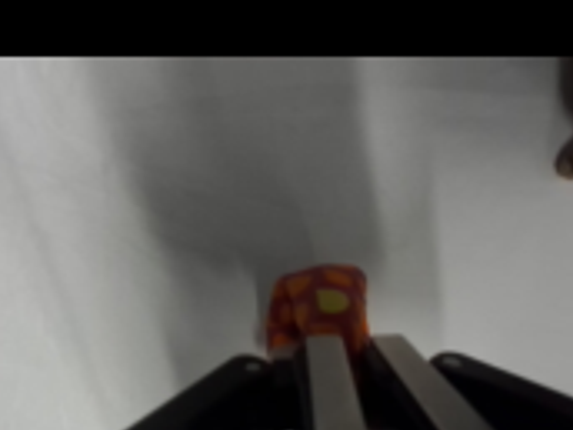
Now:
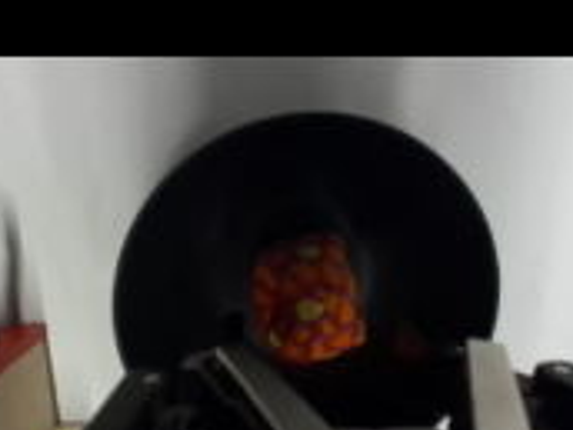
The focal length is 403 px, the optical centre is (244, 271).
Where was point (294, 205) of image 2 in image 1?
out of view
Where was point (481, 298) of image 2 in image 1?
out of view
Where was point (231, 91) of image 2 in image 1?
out of view
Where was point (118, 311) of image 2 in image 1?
out of view
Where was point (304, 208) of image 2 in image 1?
out of view
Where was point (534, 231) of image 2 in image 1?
out of view
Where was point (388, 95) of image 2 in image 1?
out of view
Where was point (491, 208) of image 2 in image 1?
out of view
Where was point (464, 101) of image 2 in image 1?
out of view
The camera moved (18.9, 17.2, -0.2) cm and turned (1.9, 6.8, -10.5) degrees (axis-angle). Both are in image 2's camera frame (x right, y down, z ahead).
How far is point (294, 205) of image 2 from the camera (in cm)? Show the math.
Match in image 1: out of view, so can't triangulate
Depth by eye ≈ 22.4 cm
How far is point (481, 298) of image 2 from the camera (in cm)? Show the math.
Match in image 1: out of view, so can't triangulate
Depth by eye ≈ 19.2 cm
